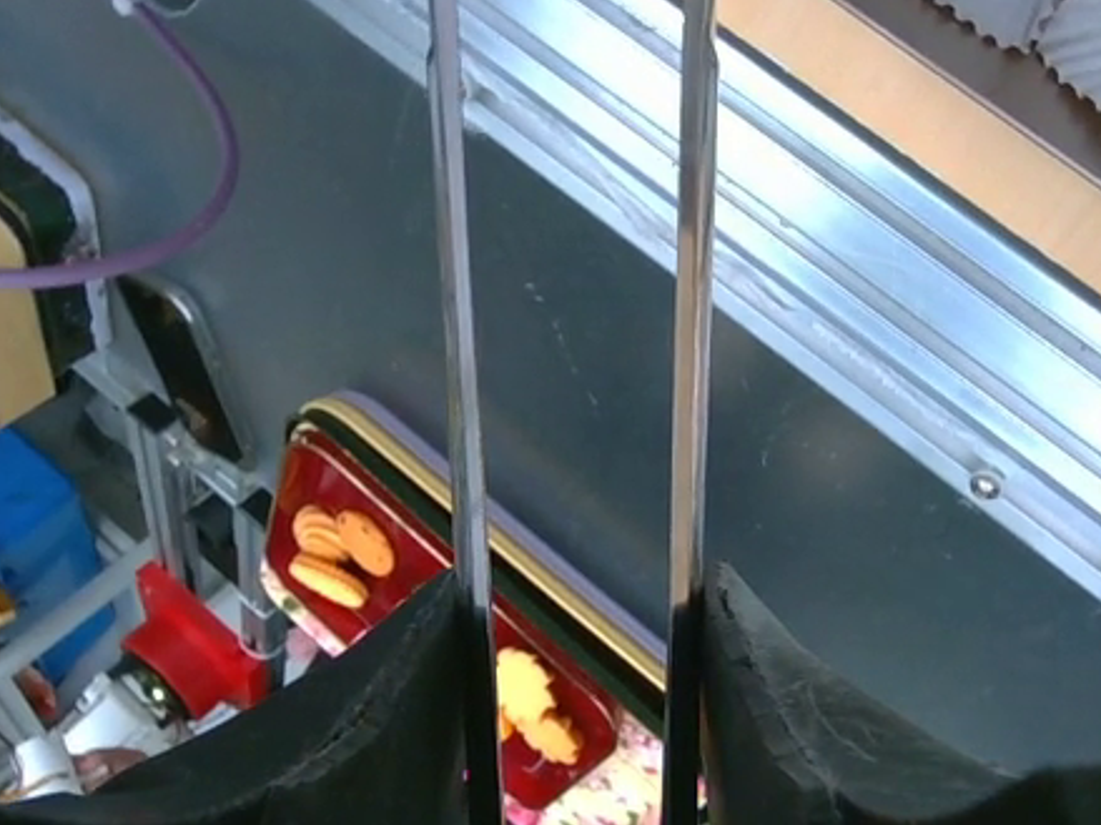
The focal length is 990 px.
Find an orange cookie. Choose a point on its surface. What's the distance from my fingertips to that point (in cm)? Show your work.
Where the fingertips would meet: at (586, 585), depth: about 14.9 cm
Orange cookie: at (369, 547), depth: about 56.2 cm
Ahead = object depth - fingertip depth = 56.2 - 14.9 = 41.3 cm
Right of the fingertips: about -13.7 cm
Down from the fingertips: about 3.2 cm
Distance = sqrt(ahead^2 + right^2 + down^2) = sqrt(41.3^2 + (-13.7)^2 + 3.2^2) = 43.6 cm
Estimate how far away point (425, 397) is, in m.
0.514
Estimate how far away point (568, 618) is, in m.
0.508
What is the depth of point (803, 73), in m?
0.289
